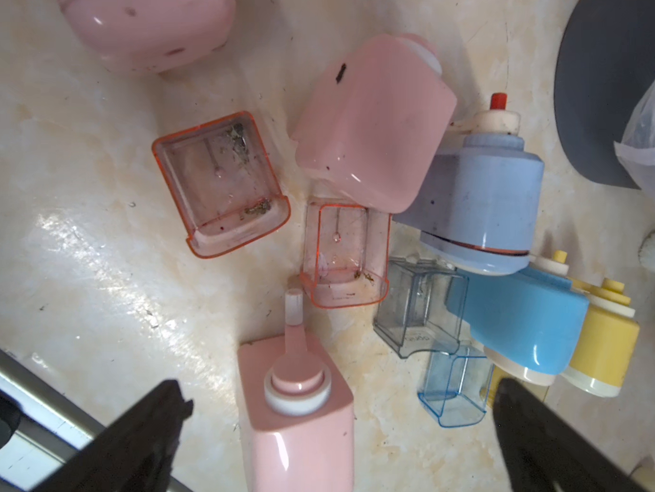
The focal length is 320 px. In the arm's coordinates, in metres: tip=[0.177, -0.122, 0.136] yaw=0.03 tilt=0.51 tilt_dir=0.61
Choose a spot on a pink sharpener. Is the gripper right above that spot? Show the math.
Pink sharpener: at (299, 427)
Spot straight below the gripper: (251, 259)
Gap right in the picture ~ 0.004 m
Gap up in the picture ~ -0.055 m
Picture right, in the arm's axes = (cos(yaw), sin(yaw)) = (cos(0.03), sin(0.03)) = (1.000, 0.030)
Picture up, in the arm's axes = (-sin(yaw), cos(yaw)) = (-0.030, 1.000)
Move = gap right * picture right + gap up * picture up = 0.004 * (1.000, 0.030) + (-0.055) * (-0.030, 1.000) = (0.006, -0.055) m
New position = tip + move = (0.177, -0.122) + (0.006, -0.055) = (0.183, -0.177) m
Distance to move = sqrt(0.006**2 + (-0.055)**2) = 0.055 m
Lined up (within 0.02 m)? 0.055 >= 0.02, so no
